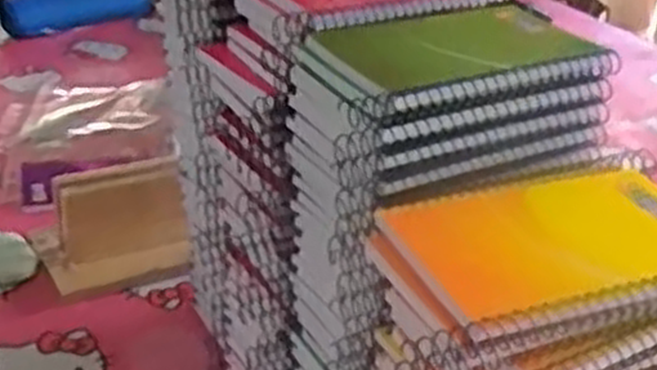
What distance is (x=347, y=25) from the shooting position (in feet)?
1.670

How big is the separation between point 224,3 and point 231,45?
34 millimetres

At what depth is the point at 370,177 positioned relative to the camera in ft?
1.362

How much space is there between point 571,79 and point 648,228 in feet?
0.295

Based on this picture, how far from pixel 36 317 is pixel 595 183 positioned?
466 mm

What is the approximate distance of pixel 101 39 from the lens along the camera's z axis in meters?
1.273

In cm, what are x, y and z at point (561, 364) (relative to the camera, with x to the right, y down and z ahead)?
(8.6, 6.6, 35.3)

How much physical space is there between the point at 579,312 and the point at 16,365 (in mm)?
459

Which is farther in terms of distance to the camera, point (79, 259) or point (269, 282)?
point (79, 259)

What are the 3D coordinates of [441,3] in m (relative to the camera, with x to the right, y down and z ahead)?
(0.062, -0.100, 0.530)

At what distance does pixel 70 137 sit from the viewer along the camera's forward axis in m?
1.001

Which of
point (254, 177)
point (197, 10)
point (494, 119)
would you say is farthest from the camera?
point (197, 10)

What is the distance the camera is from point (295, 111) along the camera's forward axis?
47.6 cm

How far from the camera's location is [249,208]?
532 millimetres

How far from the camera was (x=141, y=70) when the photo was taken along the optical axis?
1.163 m

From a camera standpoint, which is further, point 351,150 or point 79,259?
point 79,259

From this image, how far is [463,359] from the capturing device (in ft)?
1.110

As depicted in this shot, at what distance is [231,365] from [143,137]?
0.421 meters

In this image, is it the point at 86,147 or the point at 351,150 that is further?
the point at 86,147

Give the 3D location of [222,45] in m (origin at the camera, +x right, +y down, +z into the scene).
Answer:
(-0.062, -0.080, 0.555)

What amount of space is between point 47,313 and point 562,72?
0.449 meters

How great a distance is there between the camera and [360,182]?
413 millimetres

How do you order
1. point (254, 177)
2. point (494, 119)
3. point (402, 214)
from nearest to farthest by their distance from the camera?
point (402, 214) → point (494, 119) → point (254, 177)
